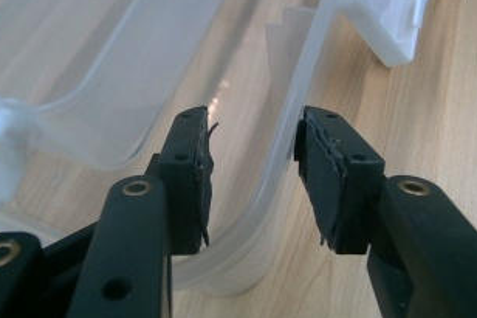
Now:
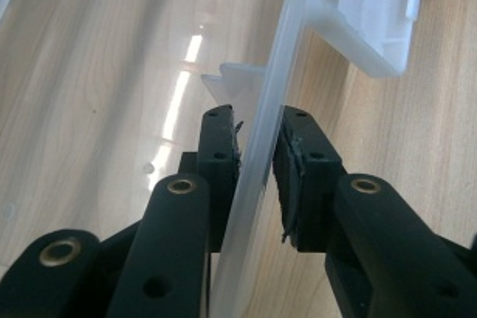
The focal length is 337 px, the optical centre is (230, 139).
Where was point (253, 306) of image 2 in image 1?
[248, 296]
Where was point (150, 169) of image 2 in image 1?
hidden
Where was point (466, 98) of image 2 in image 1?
[451, 131]
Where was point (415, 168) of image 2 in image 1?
hidden
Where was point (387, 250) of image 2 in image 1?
on the gripper
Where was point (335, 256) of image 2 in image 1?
on the gripper
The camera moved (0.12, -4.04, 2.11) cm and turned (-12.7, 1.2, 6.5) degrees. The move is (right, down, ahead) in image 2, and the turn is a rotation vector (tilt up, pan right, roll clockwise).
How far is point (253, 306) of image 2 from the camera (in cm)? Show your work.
Match in image 1: (248, 296)
Lens distortion: small
Without the rotation = (248, 296) rotated by (12.7, -1.2, -6.5) degrees = (252, 210)
Disparity in y = 210 − 306 = -96 px
Pixels from centre = 210 − 139 = 71 px
Depth = (focal length × move down − pixels from centre × move ahead) ÷ disparity = (337 × (-4.04) − 71 × 2.11) ÷ (-96) = (-1361.48 − 149.81) ÷ (-96) = -1511.29 ÷ (-96) = 15.7 cm
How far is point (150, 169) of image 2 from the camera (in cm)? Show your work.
Match in image 1: hidden, so can't triangulate
Depth by eye ≈ 18.5 cm
